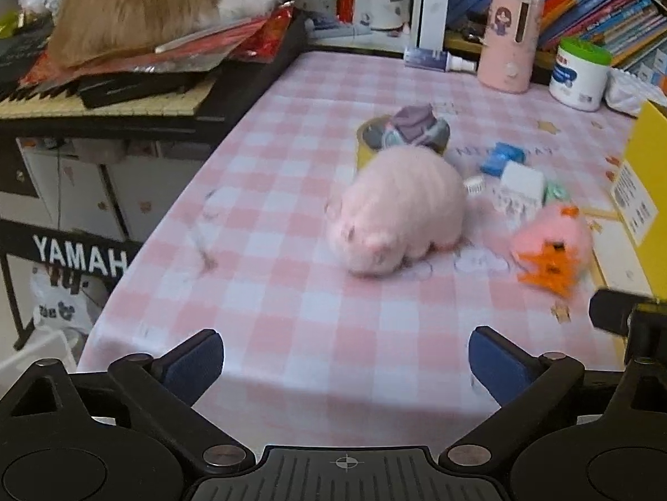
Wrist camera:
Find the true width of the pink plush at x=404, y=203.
Approx. 100 millimeters.
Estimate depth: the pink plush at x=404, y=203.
Approx. 255 millimeters.
